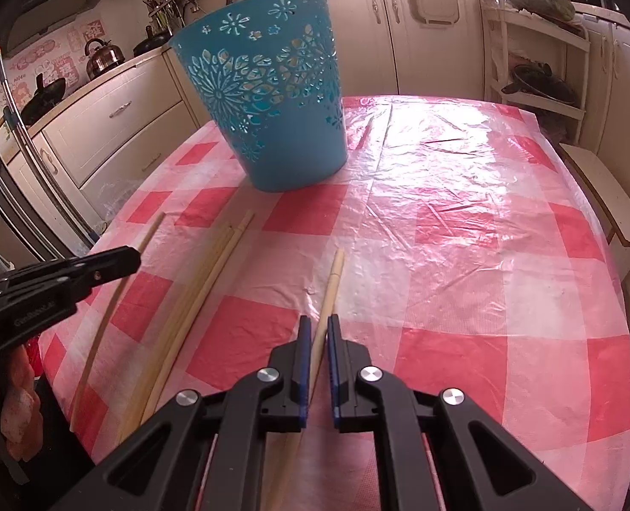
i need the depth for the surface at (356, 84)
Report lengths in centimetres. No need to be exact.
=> 92 centimetres.
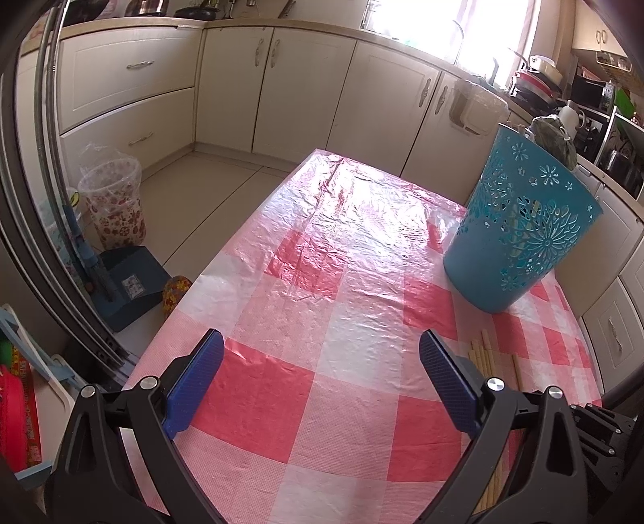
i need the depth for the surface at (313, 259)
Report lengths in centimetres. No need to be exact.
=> 20 centimetres.
